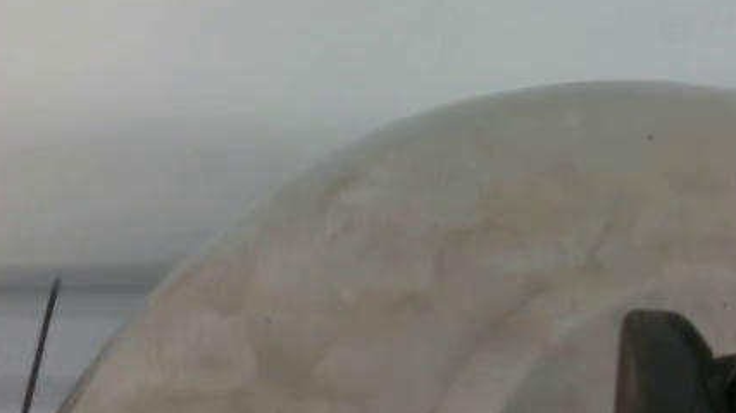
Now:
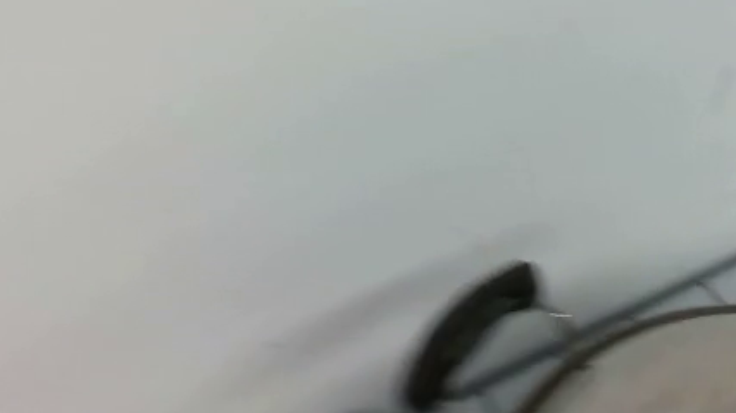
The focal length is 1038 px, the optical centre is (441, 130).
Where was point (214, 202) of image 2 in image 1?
out of view
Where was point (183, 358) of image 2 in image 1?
[515, 78]
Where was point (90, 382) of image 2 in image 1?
[416, 58]
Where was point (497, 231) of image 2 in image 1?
out of view
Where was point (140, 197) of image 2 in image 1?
out of view
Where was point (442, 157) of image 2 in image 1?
out of view
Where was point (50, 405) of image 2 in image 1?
[366, 66]
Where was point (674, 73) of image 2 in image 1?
out of view
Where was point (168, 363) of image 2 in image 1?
[497, 77]
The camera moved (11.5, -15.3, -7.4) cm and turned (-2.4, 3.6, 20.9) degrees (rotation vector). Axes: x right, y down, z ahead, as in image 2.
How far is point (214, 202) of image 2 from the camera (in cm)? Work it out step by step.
Match in image 1: out of view, so can't triangulate
Estimated depth ≈ 44.4 cm
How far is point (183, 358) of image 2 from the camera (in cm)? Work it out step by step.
Match in image 1: (515, 78)
Lens distortion: small
Without the rotation = (515, 78) rotated by (2.4, -3.6, -20.9) degrees = (420, 24)
Parallax in y = 24 − 358 = -334 px
Pixels from centre = 24 − 130 = -106 px
Depth = (focal length × move down − pixels from centre × move ahead) ÷ parallax = (1038 × (-15.3) − (-106) × (-7.4)) ÷ (-334) = (-15881.4 − 784.4) ÷ (-334) = -16665.8 ÷ (-334) = 49.9 cm
